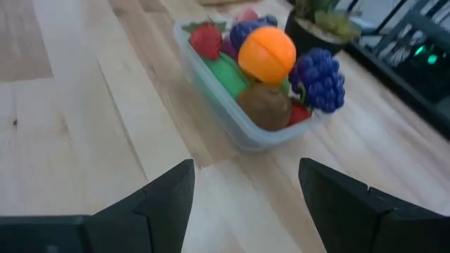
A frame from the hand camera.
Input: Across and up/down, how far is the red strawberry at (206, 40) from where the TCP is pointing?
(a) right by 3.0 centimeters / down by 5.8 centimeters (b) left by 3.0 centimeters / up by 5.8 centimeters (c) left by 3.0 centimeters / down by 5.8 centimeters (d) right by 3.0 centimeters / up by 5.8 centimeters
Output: b
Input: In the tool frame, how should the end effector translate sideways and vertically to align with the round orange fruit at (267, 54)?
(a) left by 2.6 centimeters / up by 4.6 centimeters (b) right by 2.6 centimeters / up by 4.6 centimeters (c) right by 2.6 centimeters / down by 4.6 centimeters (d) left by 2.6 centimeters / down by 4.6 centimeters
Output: b
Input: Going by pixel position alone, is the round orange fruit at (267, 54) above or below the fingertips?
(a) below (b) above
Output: b
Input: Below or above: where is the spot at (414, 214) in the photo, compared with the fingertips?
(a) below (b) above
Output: a
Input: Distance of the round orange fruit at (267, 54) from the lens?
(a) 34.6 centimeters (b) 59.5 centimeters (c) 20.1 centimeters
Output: c
